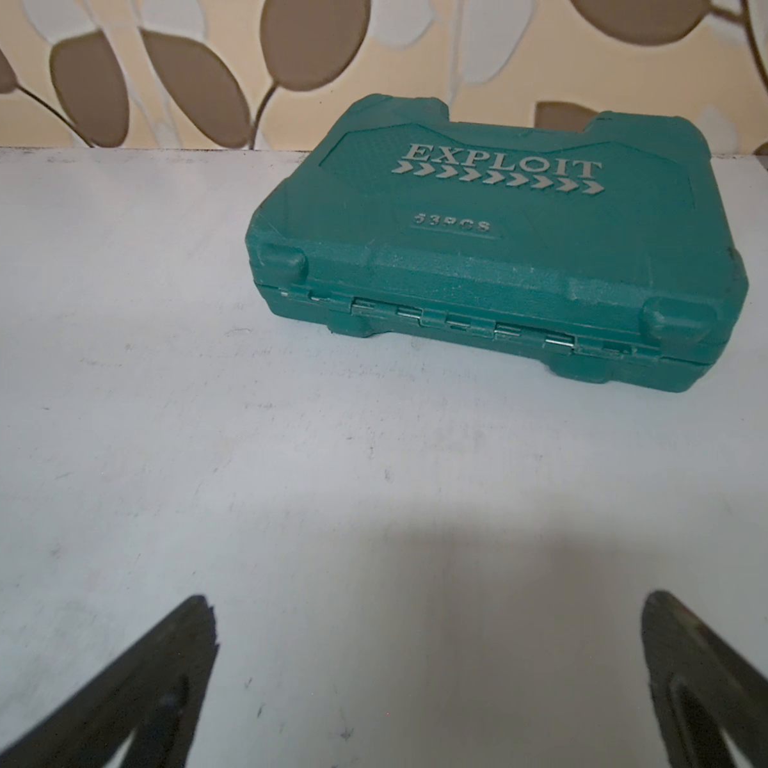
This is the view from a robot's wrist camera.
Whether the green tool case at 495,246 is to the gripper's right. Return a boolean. True
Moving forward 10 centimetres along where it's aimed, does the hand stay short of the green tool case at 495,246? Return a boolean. True
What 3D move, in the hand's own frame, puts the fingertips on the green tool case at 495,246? Right: 3.4 centimetres, up: 4.8 centimetres, forward: 14.6 centimetres
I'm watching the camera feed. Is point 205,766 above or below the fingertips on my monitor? Below
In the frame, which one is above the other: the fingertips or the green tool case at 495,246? The green tool case at 495,246
